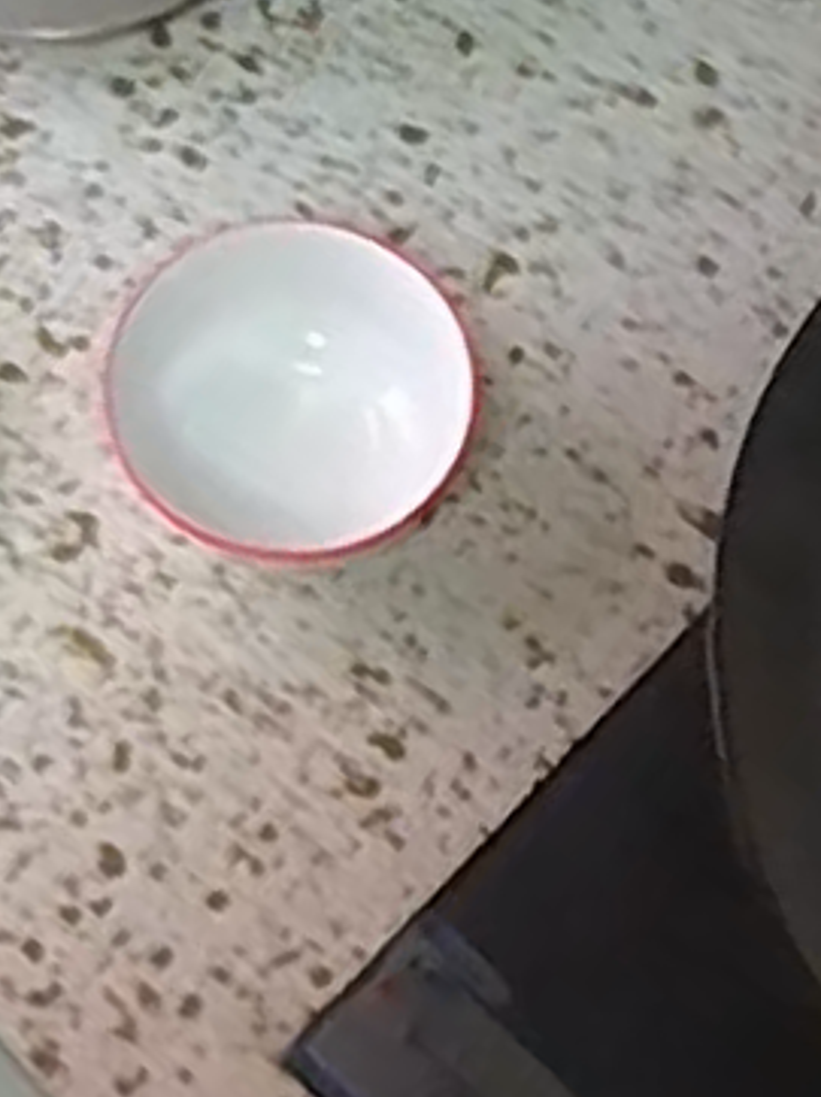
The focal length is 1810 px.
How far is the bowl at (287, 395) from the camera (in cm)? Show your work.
Endpoints: (98, 392), (478, 392)
Real size ≈ 13.9 cm
Size in pixels = 478 − 98 = 380 px
Depth = focal length × real size ÷ size in pixels = 1810 × 13.9 ÷ 380 = 66.2 cm
